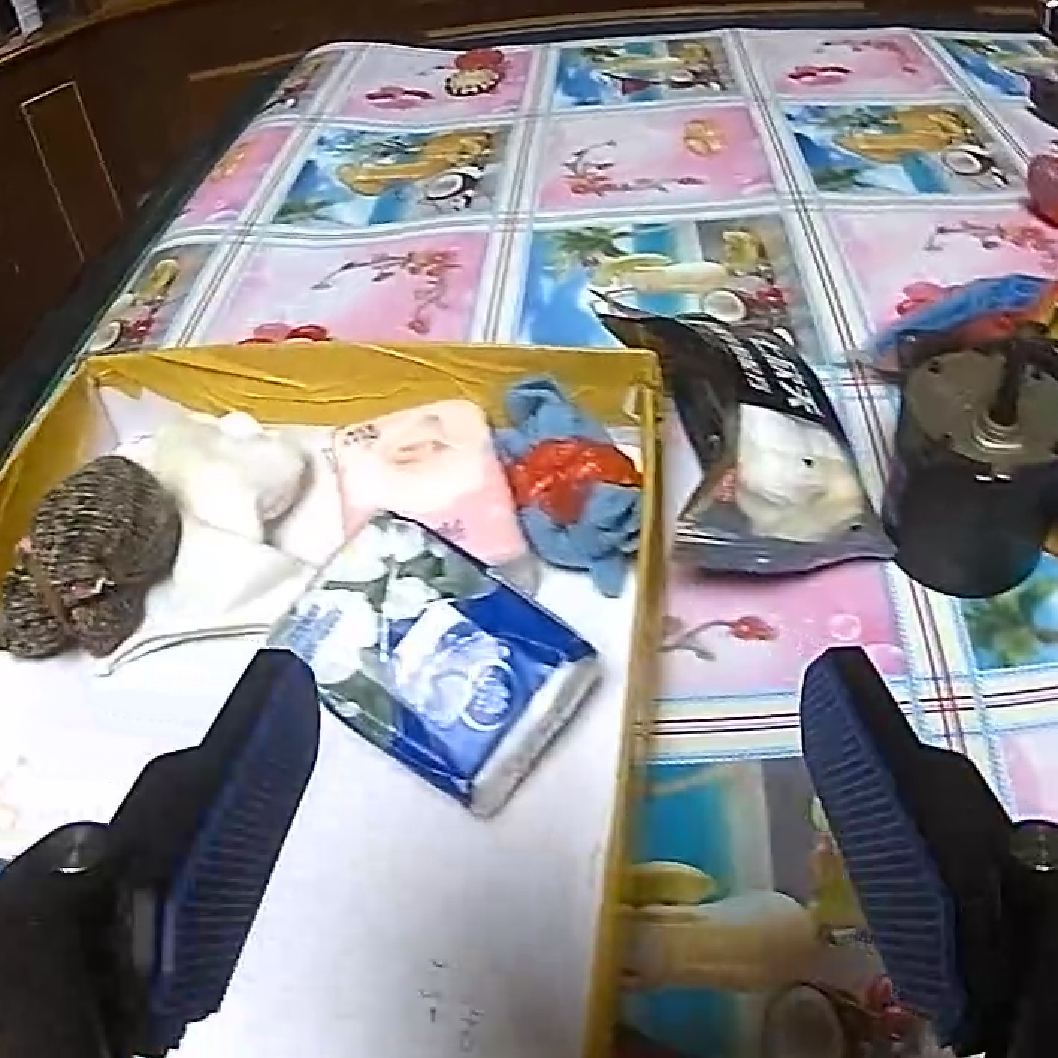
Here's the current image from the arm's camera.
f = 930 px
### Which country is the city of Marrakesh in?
Morocco

### Can the hand, opened 13 cm, get around the blue-white tissue pack at [456, 656]? Answer yes or no.
yes

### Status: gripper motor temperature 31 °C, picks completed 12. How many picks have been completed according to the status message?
12 picks

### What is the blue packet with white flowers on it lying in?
The yellow-edged box

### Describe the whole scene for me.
A two-fingered gripper is held over a table covered with a colourful cloth printed with fruit and beach pictures. On the left is a shallow box with a yellow rim and a white inside, holding several soft items and packets. To the right of the box are a black bag with a clear window and a dark, round motor-like object.

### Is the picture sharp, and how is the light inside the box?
The picture is a little blurry, and the light inside the box is so bright that the white areas look washed out.

